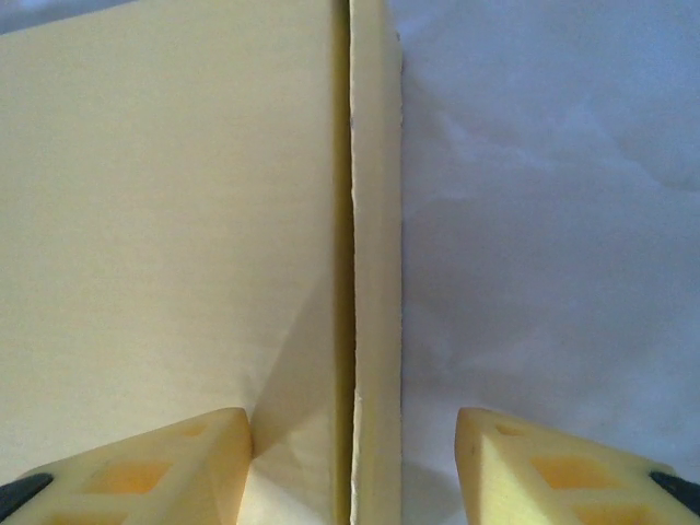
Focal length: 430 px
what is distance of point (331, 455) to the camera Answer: 0.09 meters
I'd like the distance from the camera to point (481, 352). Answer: 0.10 meters
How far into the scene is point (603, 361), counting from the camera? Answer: 0.09 meters
